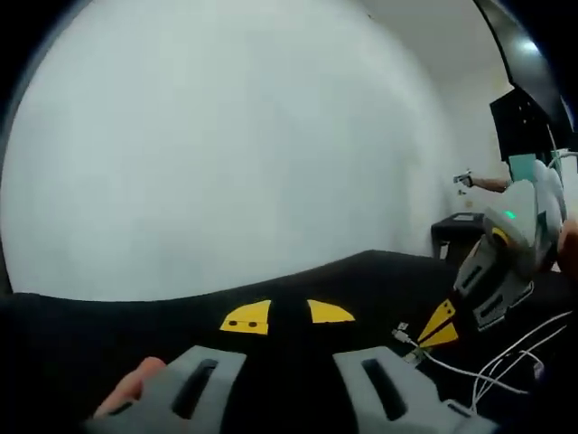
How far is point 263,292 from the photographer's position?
320 mm

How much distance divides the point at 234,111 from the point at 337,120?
0.988ft

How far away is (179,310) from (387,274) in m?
0.40

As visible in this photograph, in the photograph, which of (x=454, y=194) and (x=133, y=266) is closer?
(x=133, y=266)

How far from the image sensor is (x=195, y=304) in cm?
26.2

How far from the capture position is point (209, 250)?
31.4cm

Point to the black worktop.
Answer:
[135, 313]

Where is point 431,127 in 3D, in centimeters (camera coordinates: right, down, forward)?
(96.7, -63.3, 98.1)

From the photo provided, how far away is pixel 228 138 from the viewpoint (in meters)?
0.33

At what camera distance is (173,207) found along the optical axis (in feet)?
0.91

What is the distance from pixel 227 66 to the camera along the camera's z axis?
12.35 inches

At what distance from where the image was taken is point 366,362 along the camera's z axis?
0.05 metres

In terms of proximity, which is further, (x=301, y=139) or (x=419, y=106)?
(x=419, y=106)

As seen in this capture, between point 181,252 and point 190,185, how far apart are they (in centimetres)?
11.7

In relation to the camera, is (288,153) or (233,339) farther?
(288,153)

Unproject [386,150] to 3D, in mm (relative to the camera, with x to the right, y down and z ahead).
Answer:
(348, -255, 634)

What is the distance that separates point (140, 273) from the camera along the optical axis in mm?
239

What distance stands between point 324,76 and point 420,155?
691 millimetres
